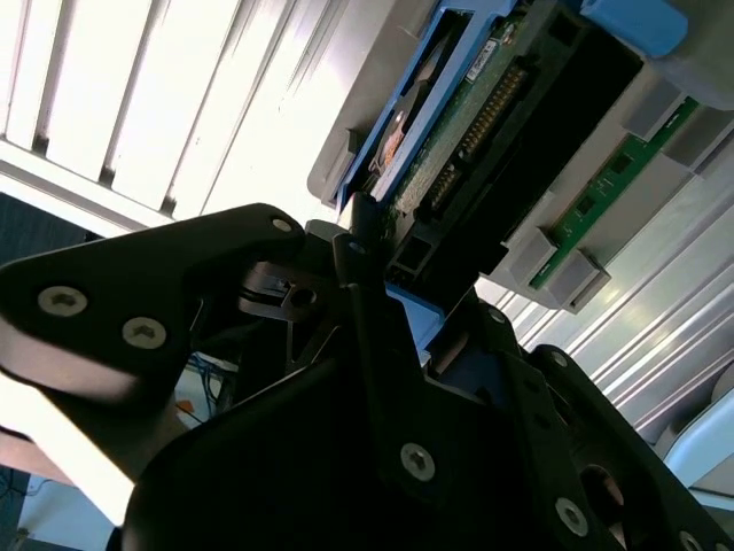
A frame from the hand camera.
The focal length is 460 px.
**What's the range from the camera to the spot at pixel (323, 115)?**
~264mm

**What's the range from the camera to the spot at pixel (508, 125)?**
~106mm

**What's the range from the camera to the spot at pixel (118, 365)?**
~63mm

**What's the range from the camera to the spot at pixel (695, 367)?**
~373mm

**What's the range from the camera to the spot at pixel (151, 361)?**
~66mm

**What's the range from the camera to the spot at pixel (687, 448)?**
~367mm

